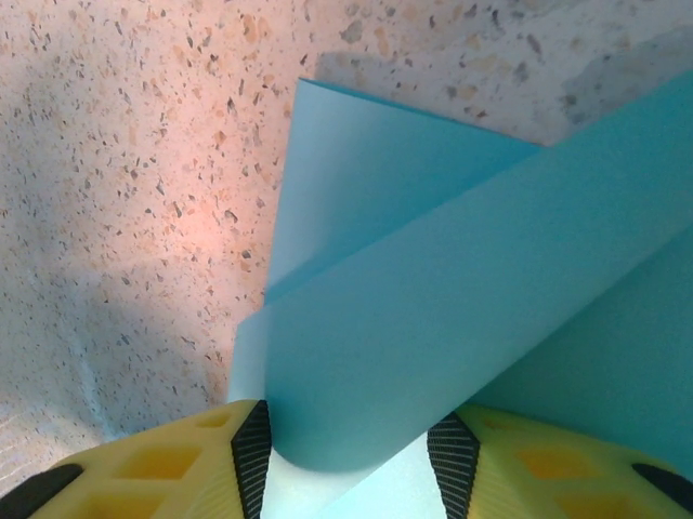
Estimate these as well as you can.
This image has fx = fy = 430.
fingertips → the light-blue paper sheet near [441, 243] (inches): 1.8
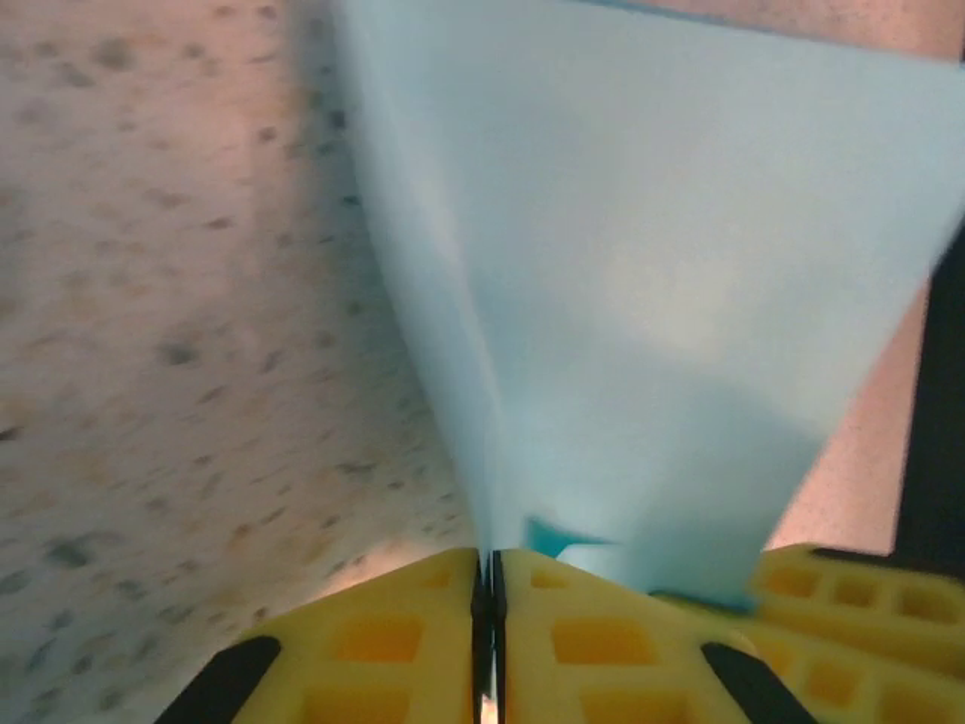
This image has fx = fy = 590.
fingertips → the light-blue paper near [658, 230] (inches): 3.2
